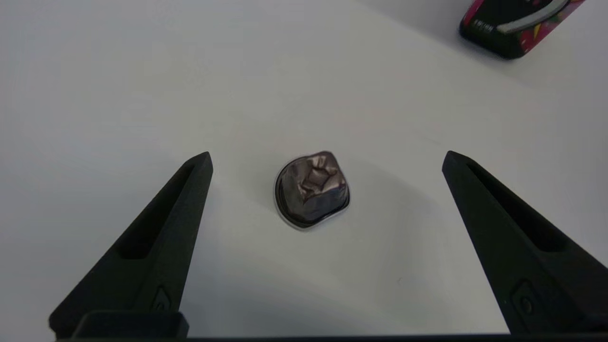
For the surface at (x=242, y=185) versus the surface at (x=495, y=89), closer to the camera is the surface at (x=242, y=185).
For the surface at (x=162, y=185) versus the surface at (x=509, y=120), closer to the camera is the surface at (x=162, y=185).
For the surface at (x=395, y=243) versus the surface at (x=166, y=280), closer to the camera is the surface at (x=166, y=280).
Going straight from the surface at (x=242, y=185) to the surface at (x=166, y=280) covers 72 mm.
